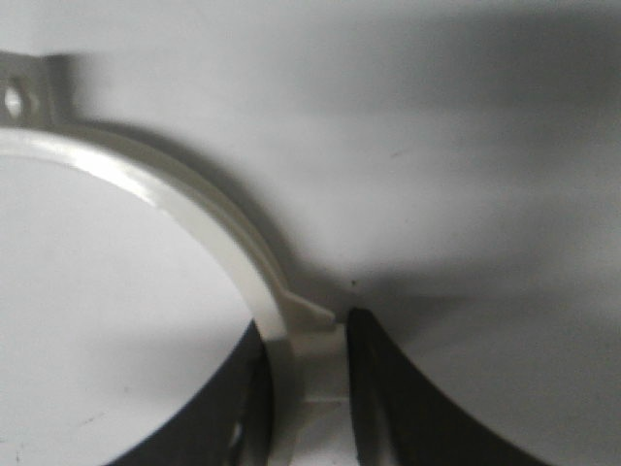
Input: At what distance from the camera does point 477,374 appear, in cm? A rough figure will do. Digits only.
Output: 13
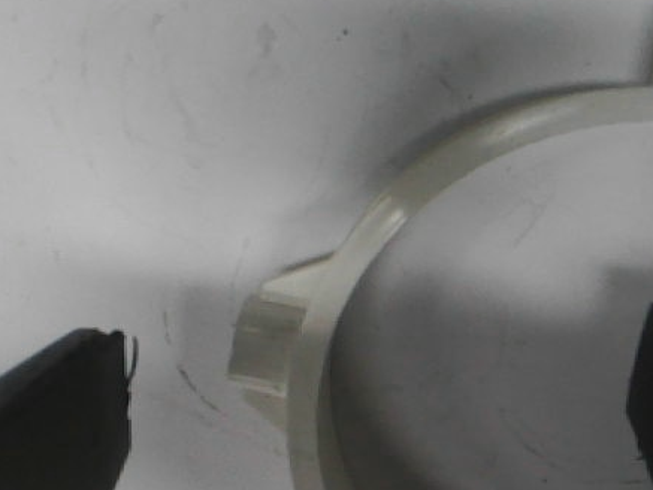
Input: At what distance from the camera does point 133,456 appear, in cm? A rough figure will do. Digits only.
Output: 16
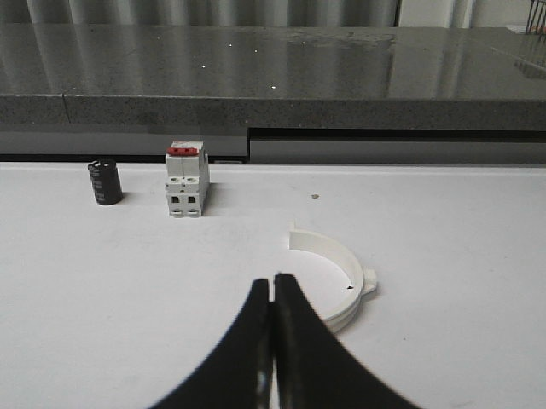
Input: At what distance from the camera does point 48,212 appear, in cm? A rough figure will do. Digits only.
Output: 48
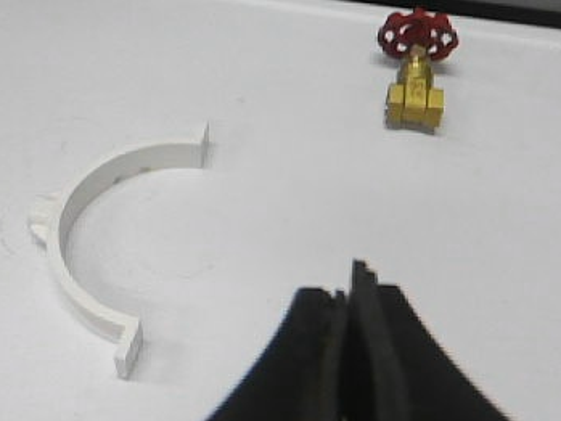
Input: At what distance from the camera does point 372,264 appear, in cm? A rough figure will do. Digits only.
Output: 42
